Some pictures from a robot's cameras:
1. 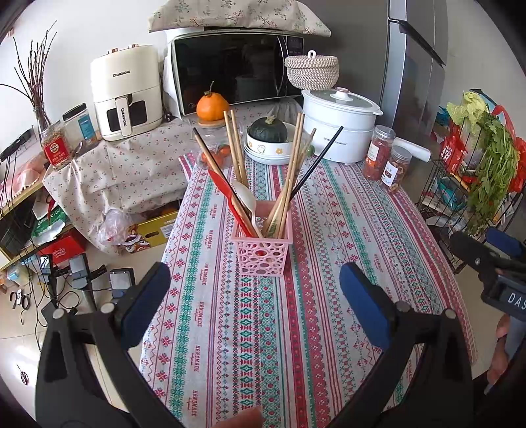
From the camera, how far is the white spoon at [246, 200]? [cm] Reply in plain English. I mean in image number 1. From where the picture was taken, the white spoon at [246, 200] is about 25.6 cm away.
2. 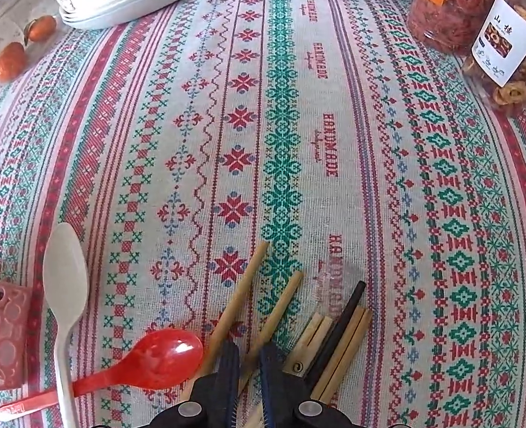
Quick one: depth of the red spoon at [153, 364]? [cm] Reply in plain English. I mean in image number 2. The red spoon at [153, 364] is at a depth of 11.3 cm.
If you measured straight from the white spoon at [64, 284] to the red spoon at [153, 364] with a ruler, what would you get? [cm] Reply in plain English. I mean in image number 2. The vector from the white spoon at [64, 284] to the red spoon at [153, 364] has a length of 6.7 cm.
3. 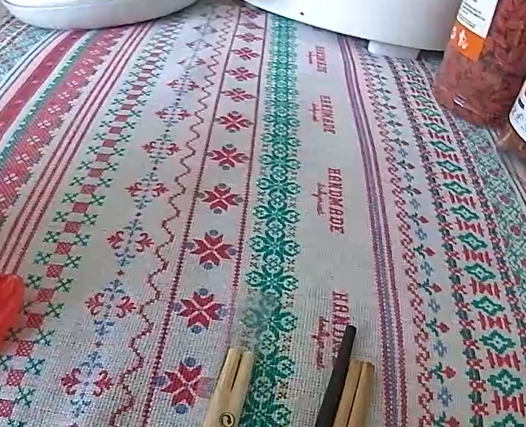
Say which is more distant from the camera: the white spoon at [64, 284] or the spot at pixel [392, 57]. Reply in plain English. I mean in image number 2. Out of the white spoon at [64, 284] and the spot at pixel [392, 57], the one further from the camera is the spot at pixel [392, 57].
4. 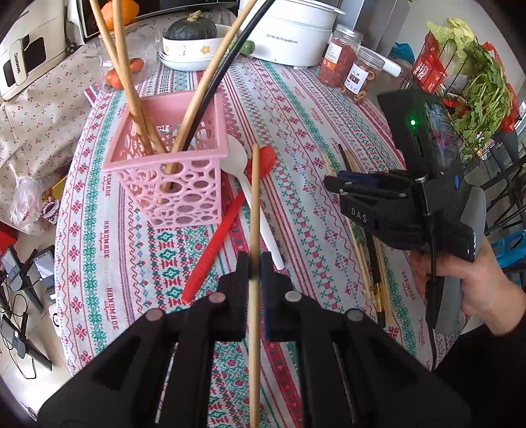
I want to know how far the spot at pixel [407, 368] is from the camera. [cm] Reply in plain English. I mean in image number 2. The image puts the spot at pixel [407, 368] at a depth of 10.9 cm.
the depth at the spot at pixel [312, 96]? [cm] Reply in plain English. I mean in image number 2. The camera sees the spot at pixel [312, 96] at a depth of 16.6 cm.
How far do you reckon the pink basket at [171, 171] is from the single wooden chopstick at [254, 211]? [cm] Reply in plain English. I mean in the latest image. A straight line from the pink basket at [171, 171] to the single wooden chopstick at [254, 211] would be 6.2 cm long.
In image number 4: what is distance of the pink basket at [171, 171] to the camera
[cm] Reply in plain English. The camera's distance to the pink basket at [171, 171] comes out to 11.4 cm.
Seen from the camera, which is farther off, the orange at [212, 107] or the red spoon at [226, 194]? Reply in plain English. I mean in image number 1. For the orange at [212, 107] versus the red spoon at [226, 194], the deeper object is the orange.
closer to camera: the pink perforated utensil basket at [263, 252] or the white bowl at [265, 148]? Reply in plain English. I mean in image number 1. Checking the pink perforated utensil basket at [263, 252] against the white bowl at [265, 148], the one with less depth is the pink perforated utensil basket.
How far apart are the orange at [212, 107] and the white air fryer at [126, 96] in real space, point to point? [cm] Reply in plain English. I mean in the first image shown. Measured in 3D, the distance from the orange at [212, 107] to the white air fryer at [126, 96] is 28.3 cm.
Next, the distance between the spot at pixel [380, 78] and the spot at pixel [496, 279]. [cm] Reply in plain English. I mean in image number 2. The distance from the spot at pixel [380, 78] to the spot at pixel [496, 279] is 13.7 cm.
